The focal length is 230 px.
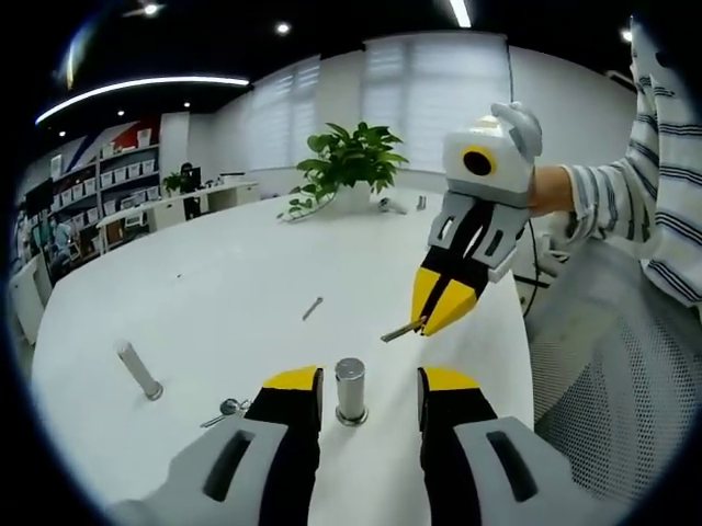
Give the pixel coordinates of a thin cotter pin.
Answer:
[400,330]

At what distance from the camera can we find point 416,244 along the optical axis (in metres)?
0.574

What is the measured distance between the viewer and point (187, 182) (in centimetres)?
228.9

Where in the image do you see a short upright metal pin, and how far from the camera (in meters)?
(351, 390), 0.142 meters

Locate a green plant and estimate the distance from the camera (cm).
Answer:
(346, 159), 72.8 cm

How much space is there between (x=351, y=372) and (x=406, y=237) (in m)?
0.519

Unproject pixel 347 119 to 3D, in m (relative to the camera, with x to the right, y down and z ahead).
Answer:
(-0.246, -1.819, 2.427)

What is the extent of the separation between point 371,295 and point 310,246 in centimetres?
24.7

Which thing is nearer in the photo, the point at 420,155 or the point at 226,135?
the point at 420,155

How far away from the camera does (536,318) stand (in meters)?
0.277

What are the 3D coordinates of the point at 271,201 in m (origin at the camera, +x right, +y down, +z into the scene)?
(-0.516, -0.363, 1.143)

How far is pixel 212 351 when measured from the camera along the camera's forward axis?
0.211m

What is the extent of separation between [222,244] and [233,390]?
464 millimetres

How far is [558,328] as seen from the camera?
0.226 metres

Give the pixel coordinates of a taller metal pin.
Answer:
(140, 372)

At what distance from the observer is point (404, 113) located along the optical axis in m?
2.120

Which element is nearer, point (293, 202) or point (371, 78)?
point (293, 202)

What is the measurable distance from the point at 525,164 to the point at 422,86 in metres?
2.650

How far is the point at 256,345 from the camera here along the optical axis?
0.761ft

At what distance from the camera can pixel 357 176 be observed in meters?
0.771

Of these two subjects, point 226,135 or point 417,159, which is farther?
point 226,135

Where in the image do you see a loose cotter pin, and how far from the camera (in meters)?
(313, 308), 0.306 meters
